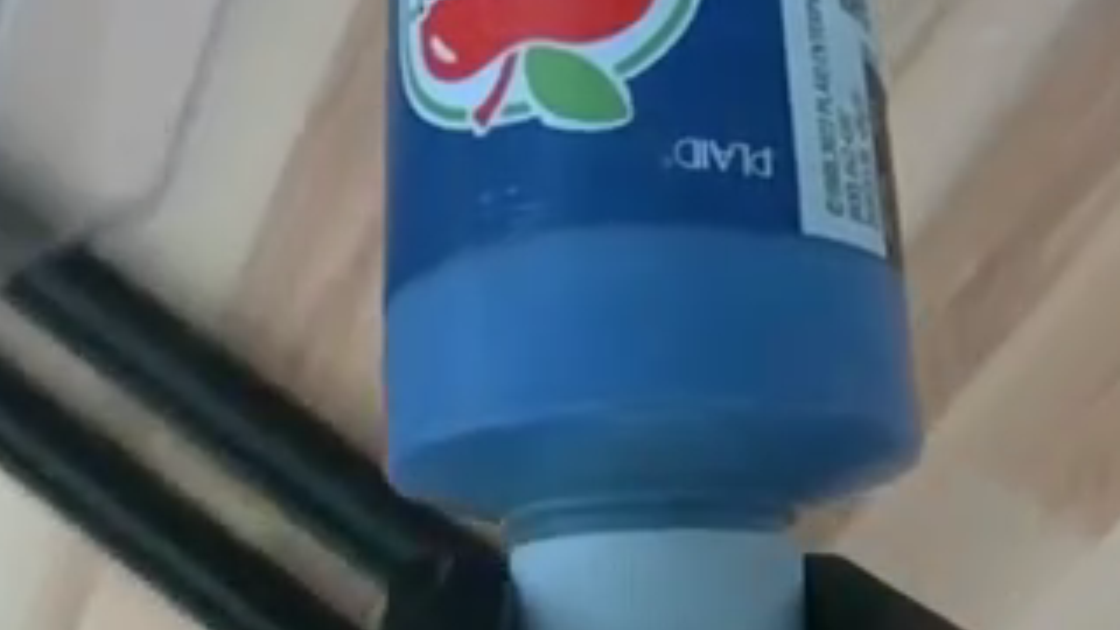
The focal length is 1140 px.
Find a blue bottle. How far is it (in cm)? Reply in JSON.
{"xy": [645, 299], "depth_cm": 8.3}
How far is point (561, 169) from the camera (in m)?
0.087
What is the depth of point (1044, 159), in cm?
22.1
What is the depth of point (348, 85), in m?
0.270
